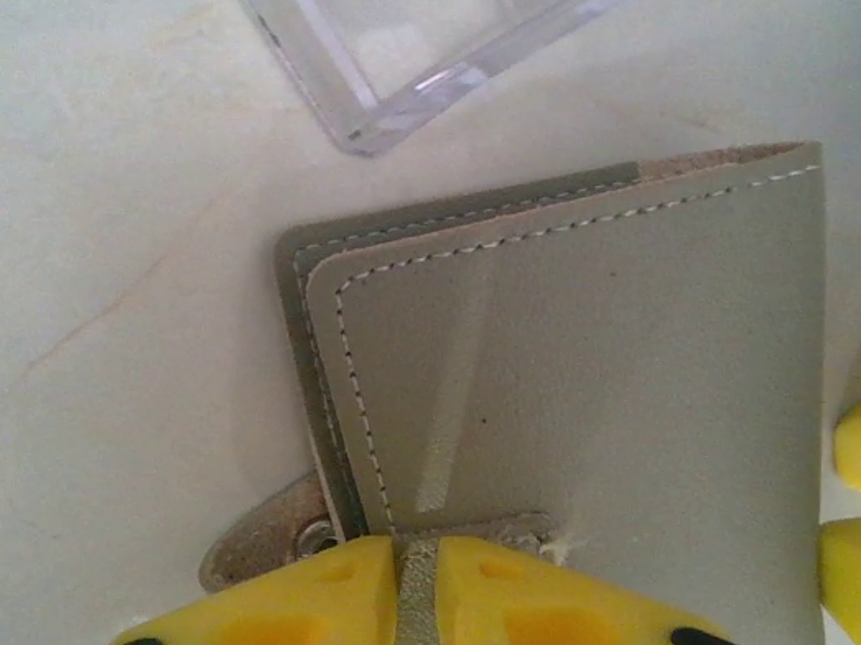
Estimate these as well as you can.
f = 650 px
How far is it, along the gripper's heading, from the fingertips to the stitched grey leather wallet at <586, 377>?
About 0.7 cm along the axis.
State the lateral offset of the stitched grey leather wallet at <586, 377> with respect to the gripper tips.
Maybe 2.3 cm to the right.
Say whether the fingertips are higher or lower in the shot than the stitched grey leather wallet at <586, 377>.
The fingertips are lower in the shot.
